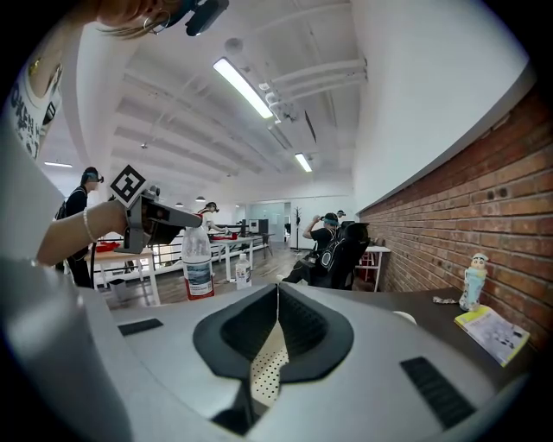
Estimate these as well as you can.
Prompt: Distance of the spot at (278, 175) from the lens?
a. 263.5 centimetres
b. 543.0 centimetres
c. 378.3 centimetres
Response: b. 543.0 centimetres

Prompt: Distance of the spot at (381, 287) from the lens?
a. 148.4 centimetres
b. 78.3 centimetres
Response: a. 148.4 centimetres

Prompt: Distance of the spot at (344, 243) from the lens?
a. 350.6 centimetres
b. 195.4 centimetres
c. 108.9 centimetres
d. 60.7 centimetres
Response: c. 108.9 centimetres

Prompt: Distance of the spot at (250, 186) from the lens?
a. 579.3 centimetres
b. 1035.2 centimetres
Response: a. 579.3 centimetres

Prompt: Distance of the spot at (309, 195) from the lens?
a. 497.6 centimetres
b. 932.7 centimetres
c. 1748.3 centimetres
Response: a. 497.6 centimetres

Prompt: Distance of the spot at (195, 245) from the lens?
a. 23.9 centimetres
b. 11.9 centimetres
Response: a. 23.9 centimetres

